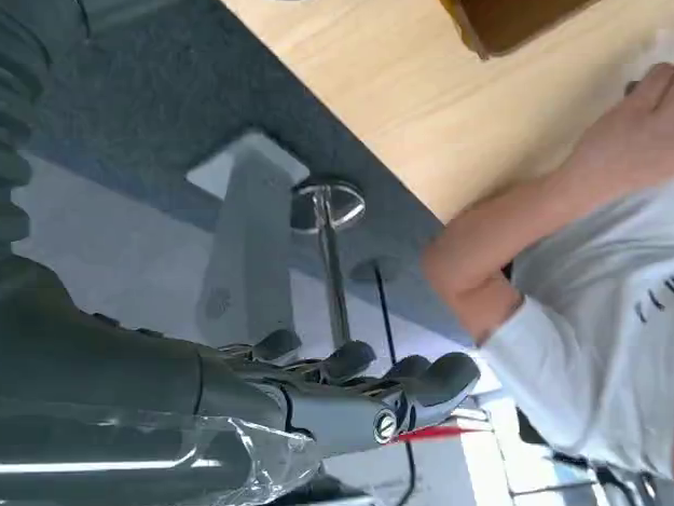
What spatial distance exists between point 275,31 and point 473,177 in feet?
0.88

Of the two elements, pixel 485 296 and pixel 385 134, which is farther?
pixel 485 296

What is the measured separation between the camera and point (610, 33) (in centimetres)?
37.8

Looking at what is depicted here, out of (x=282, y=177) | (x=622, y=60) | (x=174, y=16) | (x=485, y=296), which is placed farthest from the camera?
(x=282, y=177)

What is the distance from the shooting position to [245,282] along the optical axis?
1235 mm

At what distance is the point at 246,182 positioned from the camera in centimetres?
142.4

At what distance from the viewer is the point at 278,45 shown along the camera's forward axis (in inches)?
13.66

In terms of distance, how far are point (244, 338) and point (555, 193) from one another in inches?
34.25

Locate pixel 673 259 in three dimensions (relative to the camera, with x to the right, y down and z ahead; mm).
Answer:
(511, 10, 700)

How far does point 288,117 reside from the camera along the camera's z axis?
1.40 m

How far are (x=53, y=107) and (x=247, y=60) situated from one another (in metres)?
0.53

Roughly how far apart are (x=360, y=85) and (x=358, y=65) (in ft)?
0.07

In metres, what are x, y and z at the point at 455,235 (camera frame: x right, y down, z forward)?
(0.142, -0.021, 0.560)

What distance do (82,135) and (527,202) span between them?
4.245ft

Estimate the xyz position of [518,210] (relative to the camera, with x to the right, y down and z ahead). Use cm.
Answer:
(19.7, -4.6, 50.5)

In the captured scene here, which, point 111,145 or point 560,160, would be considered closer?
point 560,160

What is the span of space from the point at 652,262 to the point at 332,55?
2.001 feet

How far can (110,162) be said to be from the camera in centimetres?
146.1

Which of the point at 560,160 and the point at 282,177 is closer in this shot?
the point at 560,160

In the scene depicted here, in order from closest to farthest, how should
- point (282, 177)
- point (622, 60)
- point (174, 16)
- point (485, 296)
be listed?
point (622, 60) → point (485, 296) → point (174, 16) → point (282, 177)

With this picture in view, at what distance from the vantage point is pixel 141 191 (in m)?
1.61

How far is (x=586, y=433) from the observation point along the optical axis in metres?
0.62

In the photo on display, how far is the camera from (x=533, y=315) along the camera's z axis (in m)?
0.63
